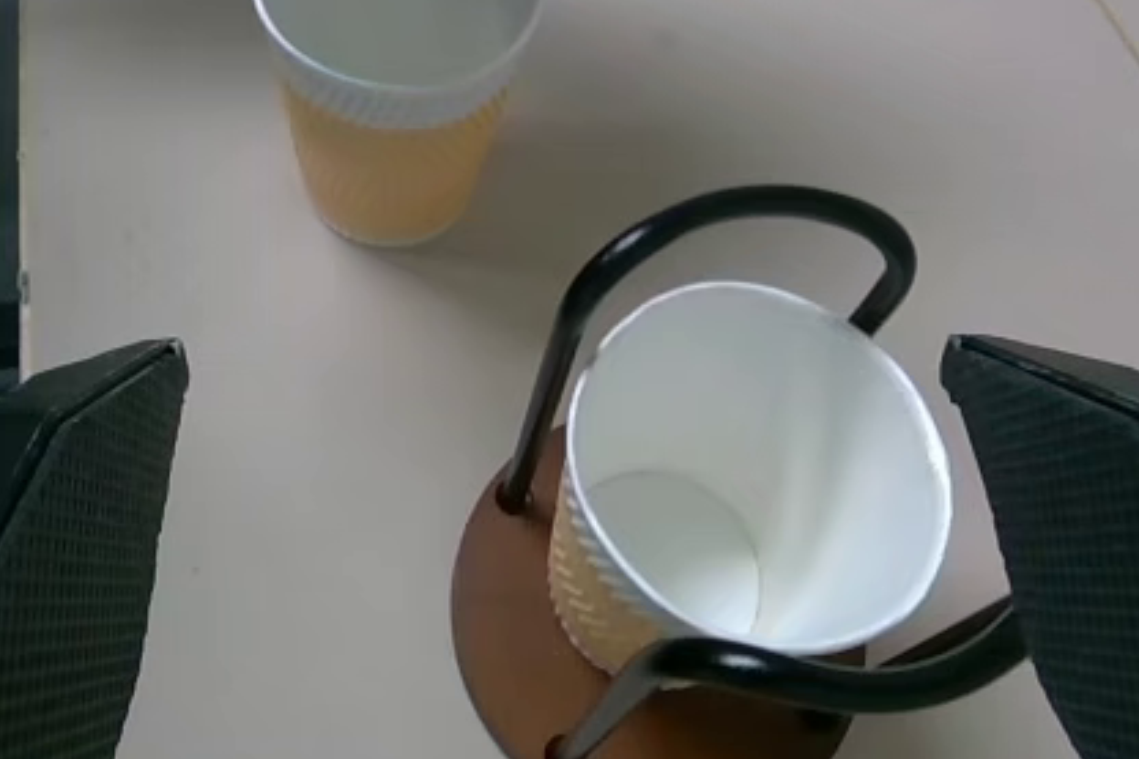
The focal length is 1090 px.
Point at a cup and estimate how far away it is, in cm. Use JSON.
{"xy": [401, 28], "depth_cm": 32.6}
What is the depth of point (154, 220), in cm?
34.1
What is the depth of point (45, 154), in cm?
35.2
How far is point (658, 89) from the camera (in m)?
0.378
